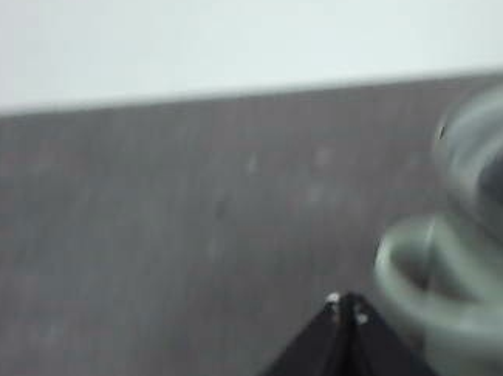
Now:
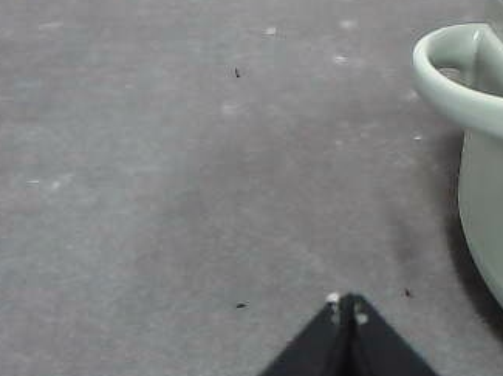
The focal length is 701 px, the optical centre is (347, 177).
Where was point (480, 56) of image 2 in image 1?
[432, 253]
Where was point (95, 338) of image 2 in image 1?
out of view
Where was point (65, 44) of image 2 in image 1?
[59, 181]
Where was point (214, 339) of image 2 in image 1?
out of view
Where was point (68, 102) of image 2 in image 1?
[62, 244]
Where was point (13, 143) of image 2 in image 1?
[11, 289]
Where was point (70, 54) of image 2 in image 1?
[63, 192]
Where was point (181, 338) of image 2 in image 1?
out of view
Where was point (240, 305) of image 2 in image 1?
out of view
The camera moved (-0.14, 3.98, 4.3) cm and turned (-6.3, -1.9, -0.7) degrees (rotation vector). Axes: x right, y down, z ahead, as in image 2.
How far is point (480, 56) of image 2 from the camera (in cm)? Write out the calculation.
Match in image 1: (432, 253)
Lens distortion: small
With the camera's turn undone = (432, 253) rotated by (6.3, 1.9, 0.7) degrees = (455, 177)
Parallax in y = 177 - 56 = 121 px
Pixels from centre = 177 - 177 = 0 px
Depth = (focal length · move down - pixels from centre · move ahead) / parallax = (701 · 3.98 - 0 · 4.3) / 121 = (2789.98 - 0) / 121 = 2789.98 / 121 = 23.1 cm
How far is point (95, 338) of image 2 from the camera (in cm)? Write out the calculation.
Match in image 1: out of view, so can't triangulate
Depth ≈ 29.2 cm
